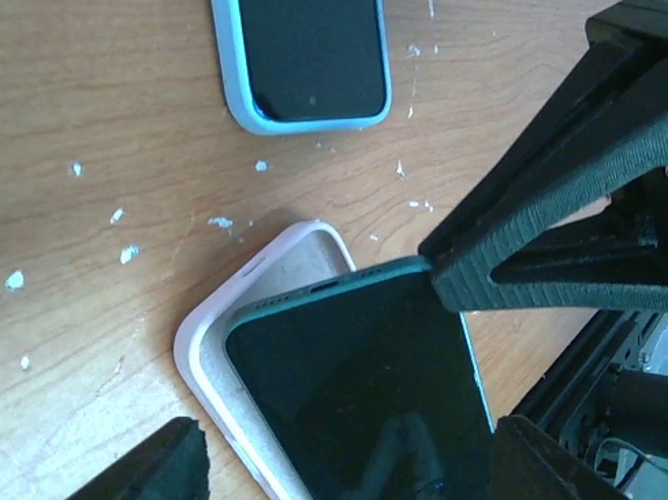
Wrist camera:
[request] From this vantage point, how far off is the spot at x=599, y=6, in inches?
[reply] 17.0
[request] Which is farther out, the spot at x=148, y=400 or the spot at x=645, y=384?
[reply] spot at x=645, y=384
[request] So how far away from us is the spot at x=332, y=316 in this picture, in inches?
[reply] 6.1
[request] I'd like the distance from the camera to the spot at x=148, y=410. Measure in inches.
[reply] 6.3
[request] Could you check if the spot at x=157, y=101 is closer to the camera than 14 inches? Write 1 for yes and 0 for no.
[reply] 1
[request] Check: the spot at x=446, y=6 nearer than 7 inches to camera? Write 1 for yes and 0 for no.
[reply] 0
